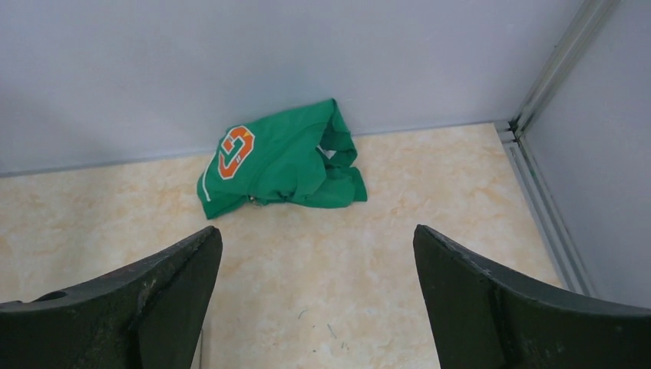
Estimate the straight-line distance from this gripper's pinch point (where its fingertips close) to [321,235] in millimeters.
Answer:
455

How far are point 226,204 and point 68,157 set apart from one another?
38.9 centimetres

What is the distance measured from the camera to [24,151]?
2.220 ft

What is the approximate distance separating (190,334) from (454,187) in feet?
1.94

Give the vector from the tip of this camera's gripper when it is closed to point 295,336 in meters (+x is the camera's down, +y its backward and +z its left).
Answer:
(0.214, -0.370, 0.043)

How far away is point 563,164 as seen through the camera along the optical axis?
0.60 meters

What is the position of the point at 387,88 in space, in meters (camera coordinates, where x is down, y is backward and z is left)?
(-0.180, -0.606, -0.113)

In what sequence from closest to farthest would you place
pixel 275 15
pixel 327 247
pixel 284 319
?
pixel 275 15 → pixel 284 319 → pixel 327 247

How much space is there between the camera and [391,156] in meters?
0.67

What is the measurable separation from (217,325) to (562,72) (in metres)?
0.72

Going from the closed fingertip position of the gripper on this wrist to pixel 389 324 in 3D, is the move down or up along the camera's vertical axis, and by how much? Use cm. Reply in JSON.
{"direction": "down", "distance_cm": 19.4}

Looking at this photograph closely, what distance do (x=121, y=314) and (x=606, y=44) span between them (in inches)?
25.73

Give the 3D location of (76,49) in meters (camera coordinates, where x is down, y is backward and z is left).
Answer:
(-0.205, -0.490, 0.373)

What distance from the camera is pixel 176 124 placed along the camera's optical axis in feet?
2.12

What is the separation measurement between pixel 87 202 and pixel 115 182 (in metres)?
0.07

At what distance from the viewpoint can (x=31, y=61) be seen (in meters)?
0.50

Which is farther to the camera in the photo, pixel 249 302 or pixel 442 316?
pixel 249 302

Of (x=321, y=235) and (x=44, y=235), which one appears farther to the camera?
(x=44, y=235)

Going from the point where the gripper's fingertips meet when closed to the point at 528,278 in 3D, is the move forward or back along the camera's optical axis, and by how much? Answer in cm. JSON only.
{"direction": "back", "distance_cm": 5.7}

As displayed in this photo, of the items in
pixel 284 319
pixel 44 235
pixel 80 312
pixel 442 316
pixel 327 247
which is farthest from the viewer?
pixel 44 235

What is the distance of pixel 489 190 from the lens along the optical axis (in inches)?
24.32

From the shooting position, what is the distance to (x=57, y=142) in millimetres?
663

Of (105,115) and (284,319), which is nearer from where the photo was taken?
(284,319)

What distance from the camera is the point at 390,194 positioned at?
62.9 cm

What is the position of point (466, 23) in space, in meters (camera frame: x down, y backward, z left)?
(-0.250, -0.505, -0.216)

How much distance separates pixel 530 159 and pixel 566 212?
12.5cm

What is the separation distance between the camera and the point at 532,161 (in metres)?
0.67
